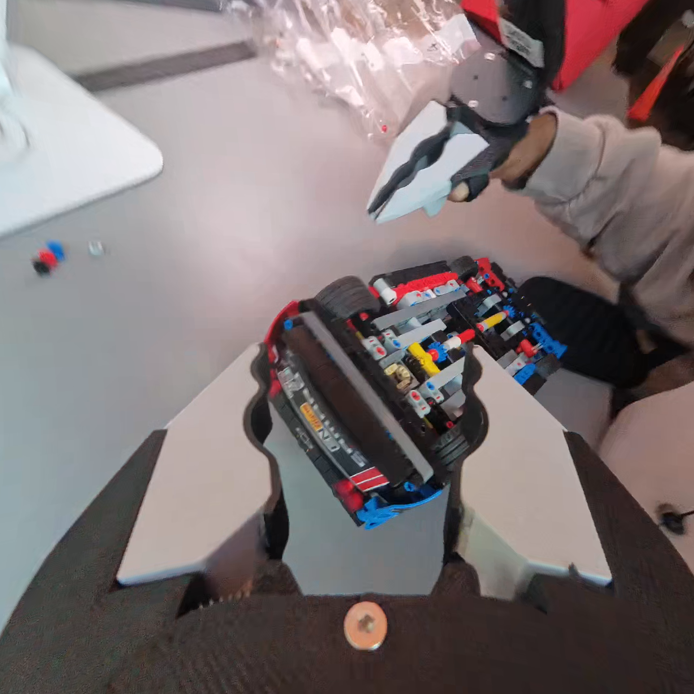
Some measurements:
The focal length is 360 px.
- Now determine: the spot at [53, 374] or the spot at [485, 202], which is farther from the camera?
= spot at [485, 202]
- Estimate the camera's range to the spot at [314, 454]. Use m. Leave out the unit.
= 0.186
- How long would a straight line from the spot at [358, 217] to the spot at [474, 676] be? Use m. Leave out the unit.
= 0.395
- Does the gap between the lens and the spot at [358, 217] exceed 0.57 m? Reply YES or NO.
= NO
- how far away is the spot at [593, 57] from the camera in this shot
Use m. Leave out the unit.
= 0.792
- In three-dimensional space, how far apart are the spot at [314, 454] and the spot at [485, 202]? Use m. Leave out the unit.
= 0.472
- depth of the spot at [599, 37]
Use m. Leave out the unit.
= 0.755
